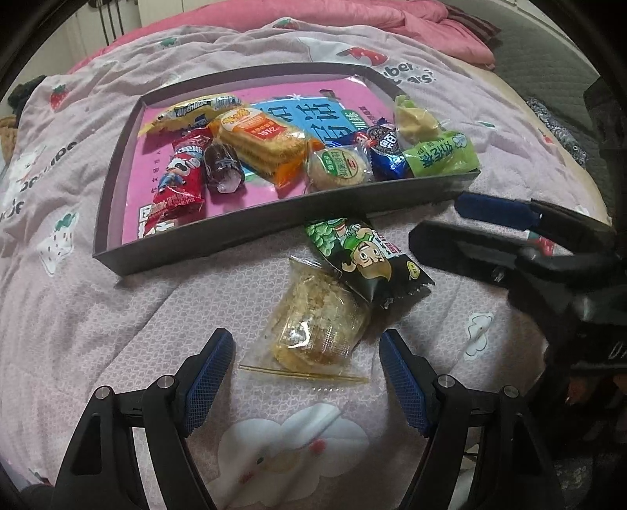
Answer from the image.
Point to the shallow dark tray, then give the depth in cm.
<251, 219>, 12.9cm
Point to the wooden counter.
I don't see a wooden counter.
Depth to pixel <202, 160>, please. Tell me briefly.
Looks like 14.8cm.
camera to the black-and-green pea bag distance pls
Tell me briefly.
Looks like 11.9cm.
